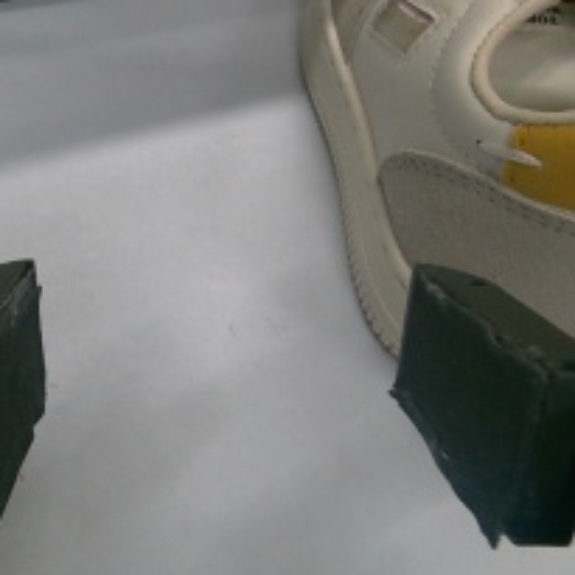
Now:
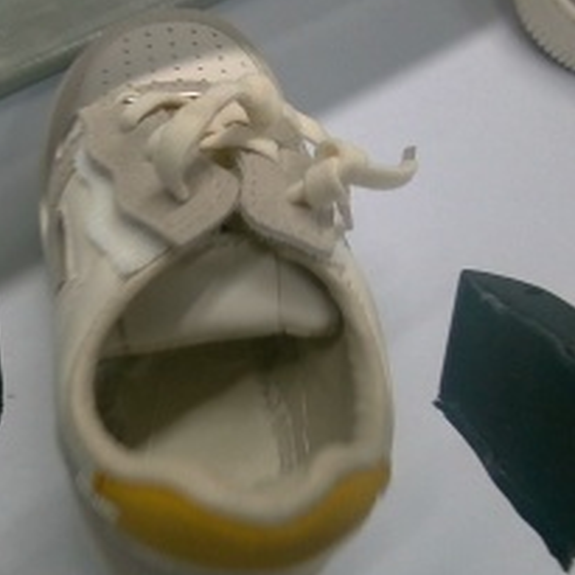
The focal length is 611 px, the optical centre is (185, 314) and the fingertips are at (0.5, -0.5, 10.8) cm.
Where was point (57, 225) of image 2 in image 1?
[378, 13]
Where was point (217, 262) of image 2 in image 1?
[556, 41]
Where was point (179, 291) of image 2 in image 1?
[520, 57]
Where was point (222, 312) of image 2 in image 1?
[557, 82]
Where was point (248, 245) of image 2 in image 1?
out of view
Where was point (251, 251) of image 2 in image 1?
out of view
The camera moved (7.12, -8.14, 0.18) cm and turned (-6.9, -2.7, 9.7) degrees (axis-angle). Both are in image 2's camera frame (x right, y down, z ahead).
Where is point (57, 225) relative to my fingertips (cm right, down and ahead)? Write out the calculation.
Match in image 1: (378, 13)
Lens distortion: small
Corrected for the turn = (378, 13) rotated by (6.9, 2.7, -9.7) degrees = (361, -124)
Shift in y = -124 - 225 = -349 px
Pixels from centre = -124 - 314 = -438 px
Depth = (focal length * move down - pixels from centre * move ahead) / shift = (611 * (-8.14) - (-438) * 0.18) / (-349) = (-4973.54 - (-78.84)) / (-349) = -4894.7 / (-349) = 14.0 cm
Right of the camera = (x - centre x) * depth / focal length = (57 - 185) * 14.0 / 611 = -2.9 cm
Down from the camera = (y - centre y) * depth / focal length = (225 - 314) * 14.0 / 611 = -2.0 cm
From the fingertips = (right, down, depth) - fingertips = (-2.9, -2.0, 14.0) - (0.5, -0.5, 10.8) = (-3.4, -1.5, 3.2) cm
Between the fingers? no
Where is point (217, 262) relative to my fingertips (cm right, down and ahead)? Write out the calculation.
Match in image 1: (556, 41)
Lens distortion: small
Corrected for the turn = (556, 41) rotated by (6.9, 2.7, -9.7) degrees = (562, -132)
Shift in y = -132 - 262 = -394 px
Pixels from centre = -132 - 314 = -446 px
Depth = (focal length * move down - pixels from centre * move ahead) / shift = (611 * (-8.14) - (-446) * 0.18) / (-394) = (-4973.54 - (-80.28)) / (-394) = -4893.26 / (-394) = 12.4 cm
Right of the camera = (x - centre x) * depth / focal length = (217 - 185) * 12.4 / 611 = 0.6 cm
Down from the camera = (y - centre y) * depth / focal length = (262 - 314) * 12.4 / 611 = -1.1 cm
From the fingertips = (right, down, depth) - fingertips = (0.6, -1.1, 12.4) - (0.5, -0.5, 10.8) = (0.1, -0.6, 1.6) cm
Between the fingers? no
